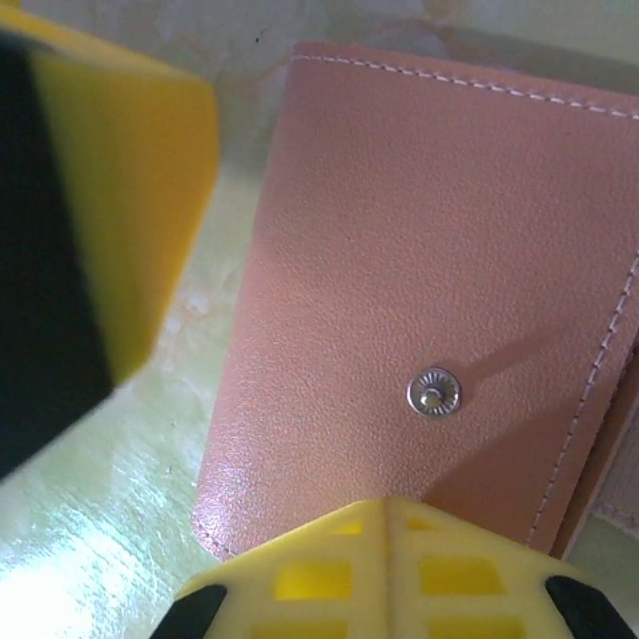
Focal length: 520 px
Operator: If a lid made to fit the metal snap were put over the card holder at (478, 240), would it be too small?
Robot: yes
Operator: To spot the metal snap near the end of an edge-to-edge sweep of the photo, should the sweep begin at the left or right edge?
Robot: left
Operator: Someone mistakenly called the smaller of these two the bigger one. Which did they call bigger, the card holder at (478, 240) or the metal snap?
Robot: the metal snap
